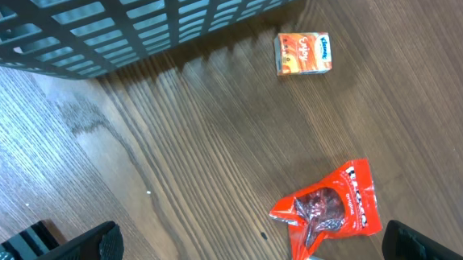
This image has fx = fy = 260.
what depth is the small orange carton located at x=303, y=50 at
approximately 351 millimeters
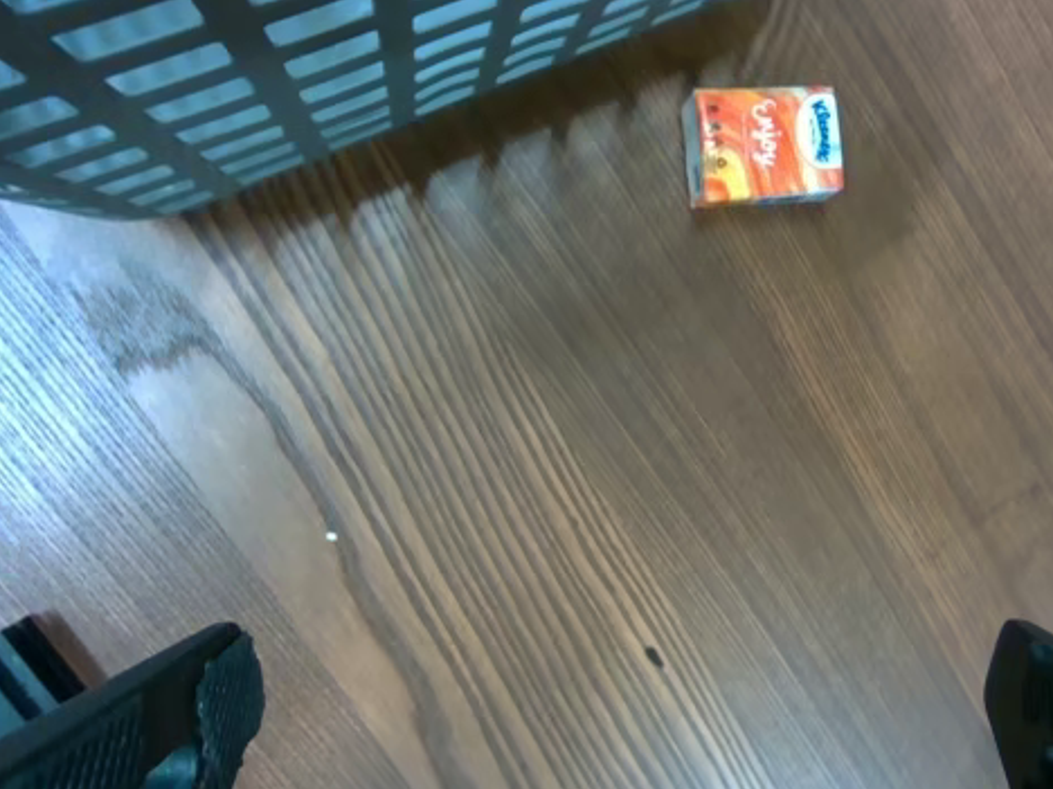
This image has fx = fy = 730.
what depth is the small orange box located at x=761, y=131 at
approximately 344 millimeters
